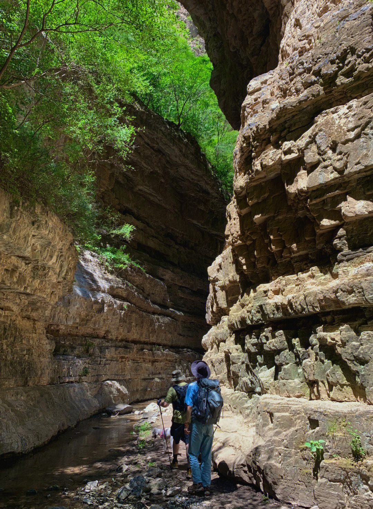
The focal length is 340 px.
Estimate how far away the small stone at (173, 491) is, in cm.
486.7
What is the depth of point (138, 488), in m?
4.980
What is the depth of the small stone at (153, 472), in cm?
579.7
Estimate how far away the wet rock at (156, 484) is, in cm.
516.4
